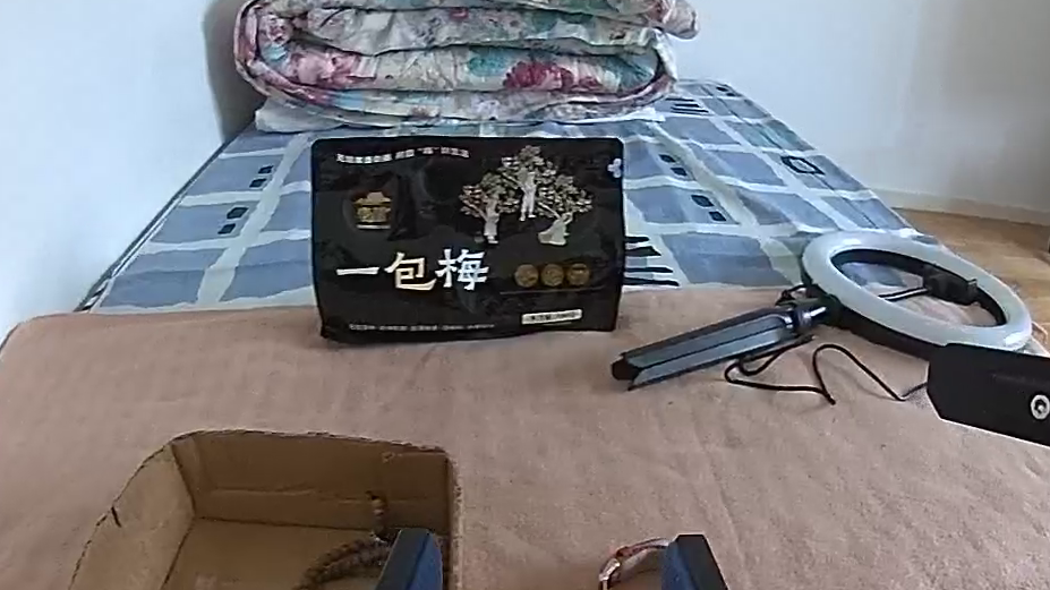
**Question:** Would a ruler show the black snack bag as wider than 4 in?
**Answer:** yep

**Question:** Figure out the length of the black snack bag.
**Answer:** ~9.3 in

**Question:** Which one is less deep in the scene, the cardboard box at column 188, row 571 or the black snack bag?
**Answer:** the cardboard box

